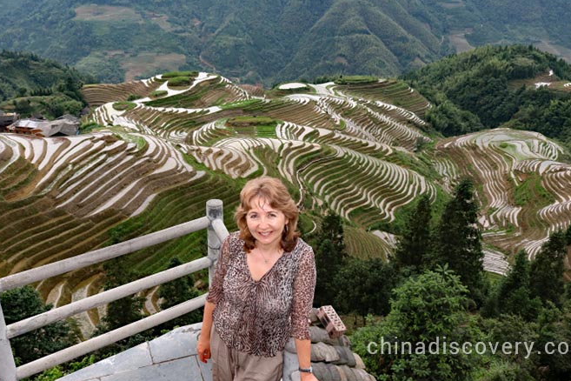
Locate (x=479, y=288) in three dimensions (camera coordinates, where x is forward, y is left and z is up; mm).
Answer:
(17857, -8724, -4407)

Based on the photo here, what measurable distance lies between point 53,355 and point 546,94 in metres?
80.5

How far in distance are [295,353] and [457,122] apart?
234 feet

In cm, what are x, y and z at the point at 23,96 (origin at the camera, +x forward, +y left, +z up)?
(5844, 4054, 1448)

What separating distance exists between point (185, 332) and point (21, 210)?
14742 millimetres

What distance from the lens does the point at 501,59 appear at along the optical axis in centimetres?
7779

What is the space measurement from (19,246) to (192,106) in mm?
41437

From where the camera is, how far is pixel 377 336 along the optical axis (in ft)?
21.1

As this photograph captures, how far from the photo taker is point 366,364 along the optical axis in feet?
20.2

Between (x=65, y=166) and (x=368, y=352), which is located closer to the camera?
(x=368, y=352)

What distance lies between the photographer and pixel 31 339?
25.1 feet

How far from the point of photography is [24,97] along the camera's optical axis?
5559 cm

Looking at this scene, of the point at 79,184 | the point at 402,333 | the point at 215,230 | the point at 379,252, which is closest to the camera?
the point at 215,230

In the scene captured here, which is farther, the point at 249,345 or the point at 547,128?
the point at 547,128

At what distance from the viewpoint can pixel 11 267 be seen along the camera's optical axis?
44.3 feet

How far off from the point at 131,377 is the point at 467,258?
1590 centimetres

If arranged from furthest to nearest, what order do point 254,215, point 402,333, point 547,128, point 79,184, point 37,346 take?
point 547,128, point 79,184, point 37,346, point 402,333, point 254,215

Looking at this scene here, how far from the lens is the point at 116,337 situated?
309cm

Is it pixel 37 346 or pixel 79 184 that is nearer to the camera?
pixel 37 346

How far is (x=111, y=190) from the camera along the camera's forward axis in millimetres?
18015

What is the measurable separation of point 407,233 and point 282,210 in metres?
16.6

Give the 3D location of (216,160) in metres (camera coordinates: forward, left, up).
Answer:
(26.34, 4.72, 2.06)

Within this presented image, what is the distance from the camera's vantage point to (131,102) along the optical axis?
49207mm
